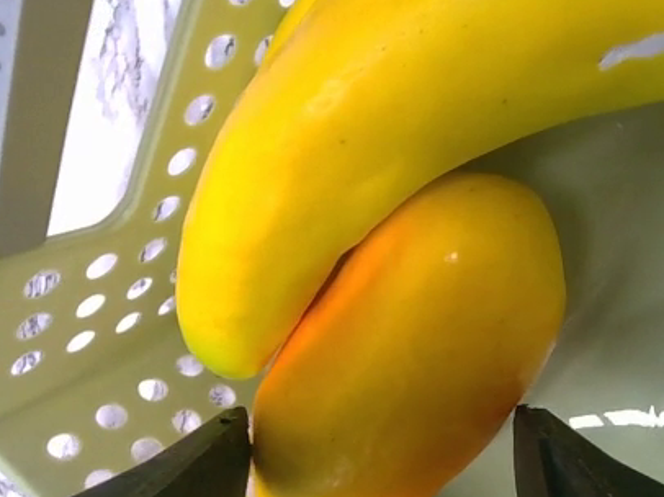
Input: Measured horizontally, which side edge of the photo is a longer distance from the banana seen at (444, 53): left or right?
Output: left
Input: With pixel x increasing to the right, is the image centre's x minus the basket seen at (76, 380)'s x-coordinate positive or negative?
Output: positive
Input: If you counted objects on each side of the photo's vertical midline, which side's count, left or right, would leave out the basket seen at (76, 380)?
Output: right
